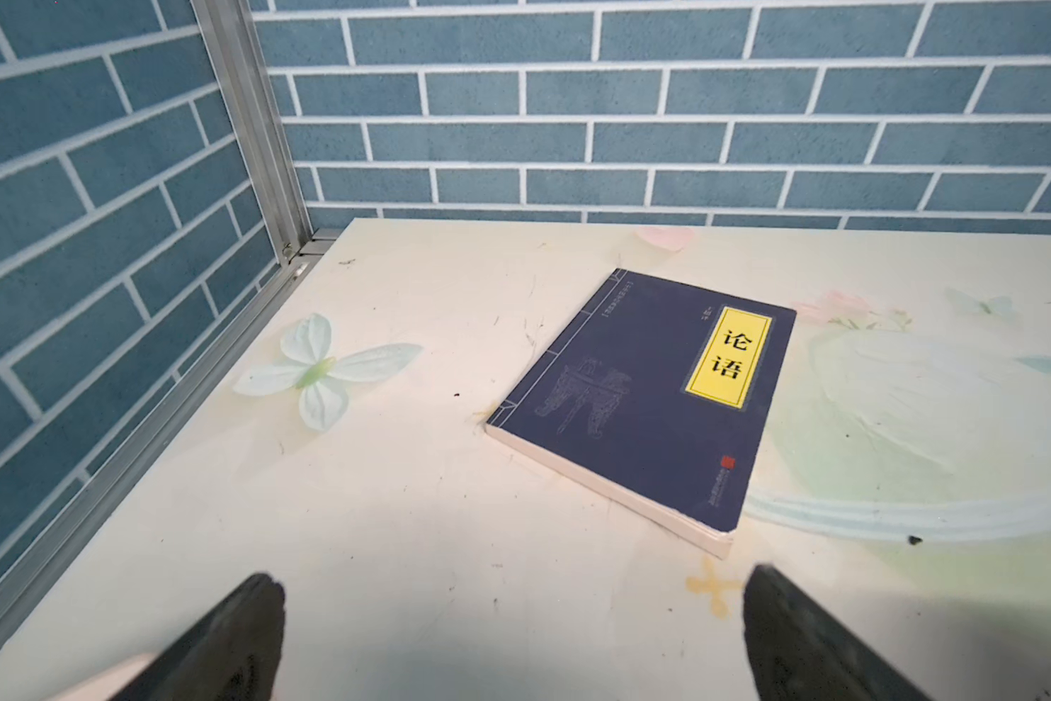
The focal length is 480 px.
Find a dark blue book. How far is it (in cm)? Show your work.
Pixel: (641, 404)
Edge pixels: (530, 369), (761, 434)
Apparent span = sqrt((761 - 530)^2 + (434 - 369)^2) = 240 px
Real span: about 12.9 cm
Depth = focal length * real span / apparent span = 480 * 12.9 / 240 = 25.8 cm
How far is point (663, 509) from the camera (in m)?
0.21
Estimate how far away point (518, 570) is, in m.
0.21
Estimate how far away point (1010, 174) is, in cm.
42.2
